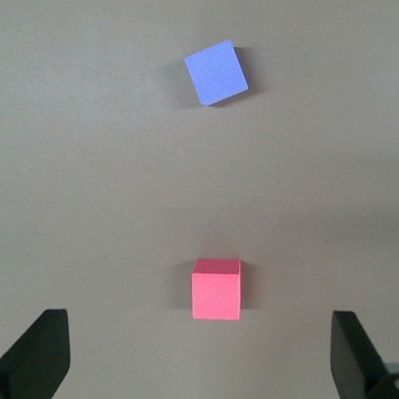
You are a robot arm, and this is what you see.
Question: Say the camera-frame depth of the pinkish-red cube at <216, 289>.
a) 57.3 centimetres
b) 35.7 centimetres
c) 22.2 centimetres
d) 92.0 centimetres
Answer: a)

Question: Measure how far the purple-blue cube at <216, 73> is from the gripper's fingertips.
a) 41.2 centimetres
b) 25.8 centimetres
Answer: a)

